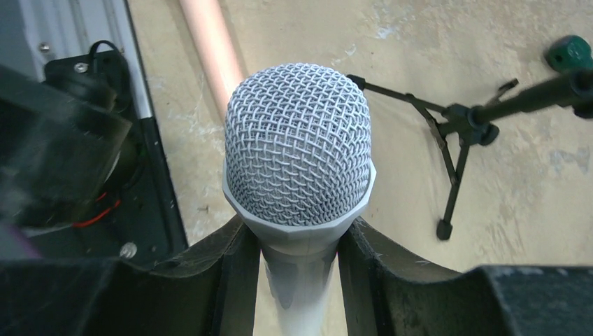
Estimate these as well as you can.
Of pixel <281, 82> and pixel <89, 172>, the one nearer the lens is pixel <281, 82>.
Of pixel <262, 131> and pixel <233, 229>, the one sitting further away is pixel <233, 229>.
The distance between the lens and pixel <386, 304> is 6 centimeters.
